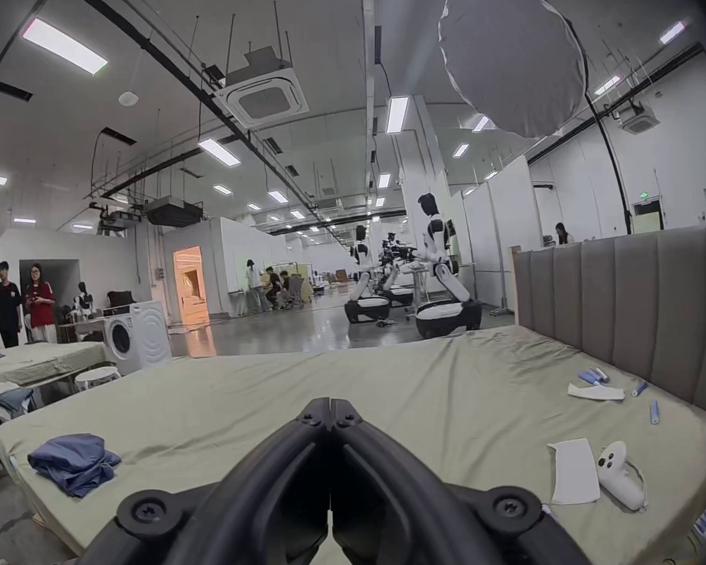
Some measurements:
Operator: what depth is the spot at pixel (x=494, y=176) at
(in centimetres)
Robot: I'd say 296 cm.
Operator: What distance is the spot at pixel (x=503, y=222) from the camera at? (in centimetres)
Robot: Somewhere near 301 cm.
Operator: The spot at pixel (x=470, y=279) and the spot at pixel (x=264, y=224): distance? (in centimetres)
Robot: About 710 cm, straight-line.
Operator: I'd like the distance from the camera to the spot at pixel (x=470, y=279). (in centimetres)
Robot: Close to 449 cm.
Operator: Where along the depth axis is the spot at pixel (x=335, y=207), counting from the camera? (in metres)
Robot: The depth is 8.52 m.
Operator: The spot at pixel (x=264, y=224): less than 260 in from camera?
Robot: No.
